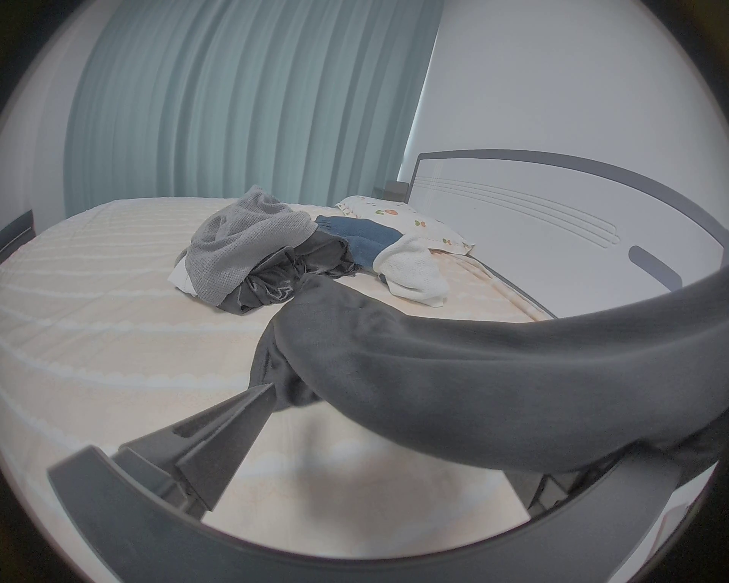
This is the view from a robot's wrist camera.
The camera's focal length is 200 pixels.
Which of these two is further from the camera: the point at (380, 246), the point at (269, 341)?
1. the point at (380, 246)
2. the point at (269, 341)
=> 1
the depth at the point at (476, 181)?
1. 0.66 meters
2. 0.92 meters
=> 1
Between the point at (200, 263) and the point at (400, 296), which is further from where the shot was taken?
1. the point at (200, 263)
2. the point at (400, 296)
=> 2
